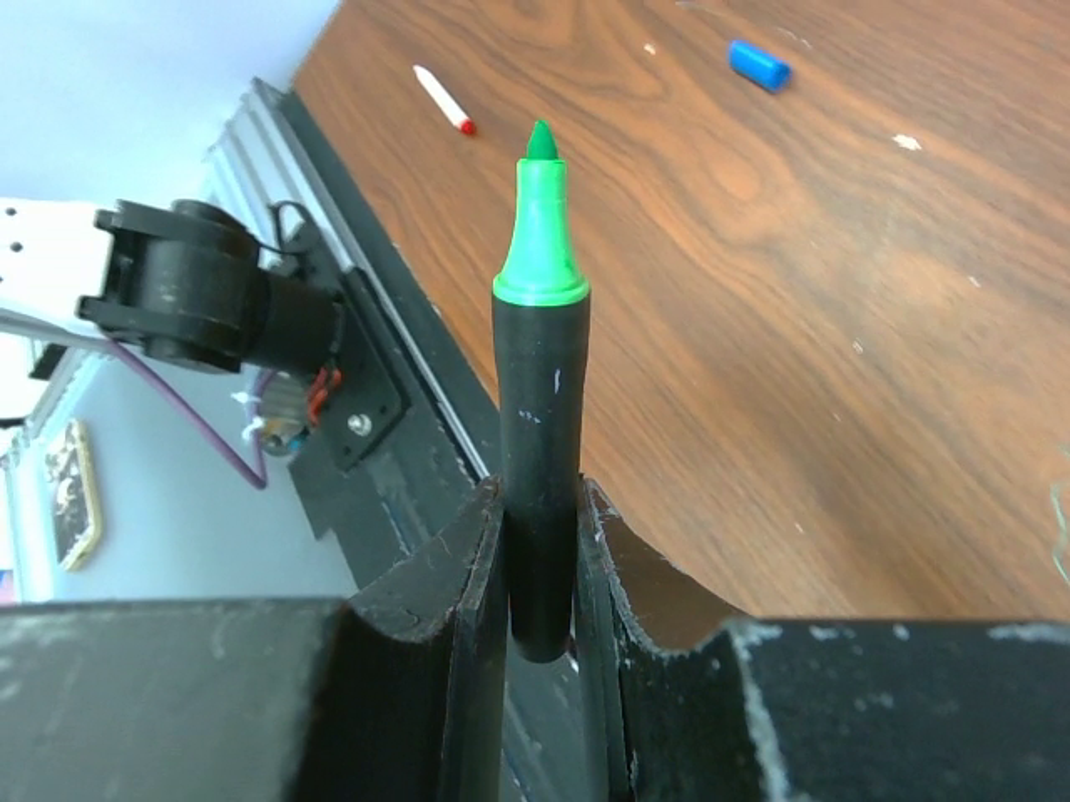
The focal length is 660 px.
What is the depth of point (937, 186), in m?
0.262
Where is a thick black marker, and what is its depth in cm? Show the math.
Position in the image: (539, 435)
Endpoints: (499, 391), (582, 391)
Apparent size = 582 − 499 = 83 px
Actual size ≈ 1.4 cm
Depth = focal length × actual size / apparent size = 660 × 1.4 / 83 = 11.1 cm
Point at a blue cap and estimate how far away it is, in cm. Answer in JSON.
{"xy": [756, 64], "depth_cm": 30.5}
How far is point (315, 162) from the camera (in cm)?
53.3
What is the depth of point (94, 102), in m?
0.546
